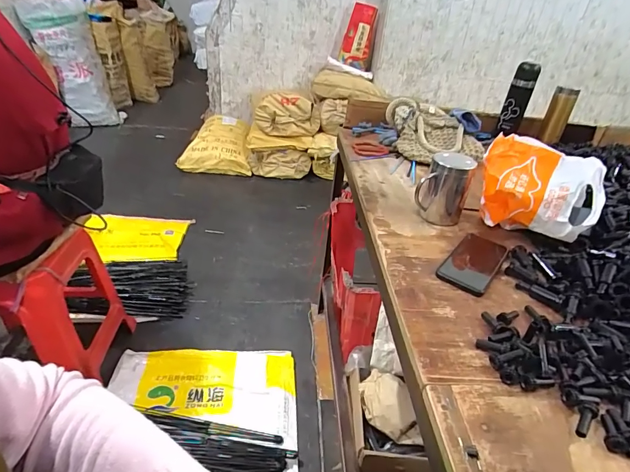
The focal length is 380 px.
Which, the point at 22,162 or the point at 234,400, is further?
the point at 234,400

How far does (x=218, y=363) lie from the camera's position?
1.248 m

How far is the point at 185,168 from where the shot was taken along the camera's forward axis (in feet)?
7.479

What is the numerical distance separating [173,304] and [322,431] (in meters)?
0.699

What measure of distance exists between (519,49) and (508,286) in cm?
228.6

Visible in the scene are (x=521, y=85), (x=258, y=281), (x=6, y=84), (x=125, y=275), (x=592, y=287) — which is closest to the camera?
(x=592, y=287)

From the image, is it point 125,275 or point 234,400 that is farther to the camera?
point 125,275

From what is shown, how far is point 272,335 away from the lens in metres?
1.368

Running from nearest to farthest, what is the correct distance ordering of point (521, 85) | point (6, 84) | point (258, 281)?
point (6, 84) < point (521, 85) < point (258, 281)

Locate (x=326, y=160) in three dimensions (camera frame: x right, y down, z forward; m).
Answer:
(0.069, -0.445, 2.253)

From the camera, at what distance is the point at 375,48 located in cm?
240.9

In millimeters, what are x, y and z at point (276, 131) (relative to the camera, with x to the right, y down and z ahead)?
(-223, -609, 2230)

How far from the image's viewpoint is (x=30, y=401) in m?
0.306

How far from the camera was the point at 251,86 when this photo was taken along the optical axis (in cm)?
273.9

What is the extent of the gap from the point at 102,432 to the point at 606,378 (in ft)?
1.686

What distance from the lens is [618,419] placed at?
15.37 inches

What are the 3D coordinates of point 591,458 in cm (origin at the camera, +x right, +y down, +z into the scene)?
(26.5, 21.3, 36.0)

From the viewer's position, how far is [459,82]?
94.68 inches

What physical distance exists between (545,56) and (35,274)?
267.1 centimetres

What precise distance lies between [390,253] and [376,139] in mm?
518

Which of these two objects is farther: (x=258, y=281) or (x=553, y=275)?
(x=258, y=281)

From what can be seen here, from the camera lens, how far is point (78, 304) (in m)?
1.315

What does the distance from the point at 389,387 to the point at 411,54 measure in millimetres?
1975
